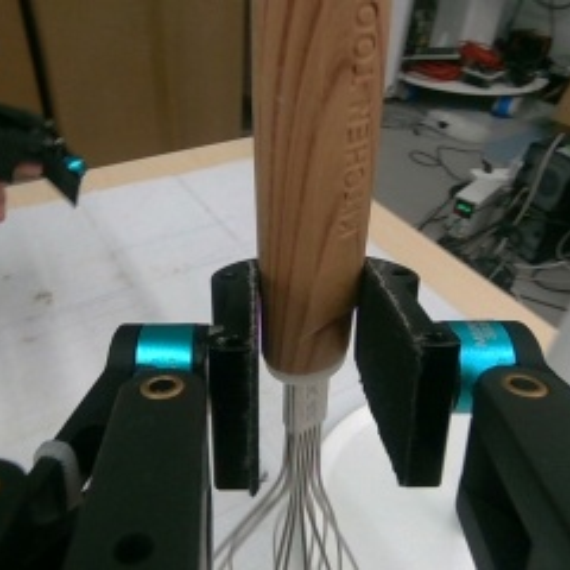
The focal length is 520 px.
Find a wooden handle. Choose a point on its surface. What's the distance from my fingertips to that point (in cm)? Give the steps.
Where the fingertips would meet: at (296, 314), depth ≈ 11.2 cm
Wooden handle: at (317, 36), depth ≈ 7.5 cm
Forward = object depth - fingertip depth = 7.5 - 11.2 = -3.7 cm
Right of the fingertips ≈ 0.0 cm
Down from the fingertips ≈ -4.3 cm
Straight-line distance = √(forward² + right² + down²) = √((-3.7)² + 0.0² + (-4.3)²) = 5.7 cm
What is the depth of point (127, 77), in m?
1.81
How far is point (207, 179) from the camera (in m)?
0.67
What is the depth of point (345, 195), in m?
0.09
